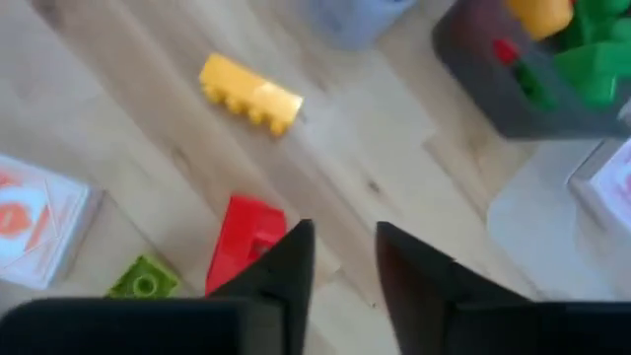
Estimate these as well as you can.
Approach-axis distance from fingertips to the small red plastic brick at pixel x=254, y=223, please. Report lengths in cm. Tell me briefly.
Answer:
About 8.0 centimeters, forward only.
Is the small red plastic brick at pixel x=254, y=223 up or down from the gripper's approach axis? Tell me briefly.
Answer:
Shift down.
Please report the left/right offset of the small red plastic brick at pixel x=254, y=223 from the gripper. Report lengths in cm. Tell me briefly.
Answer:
Roughly 4.9 centimeters left.
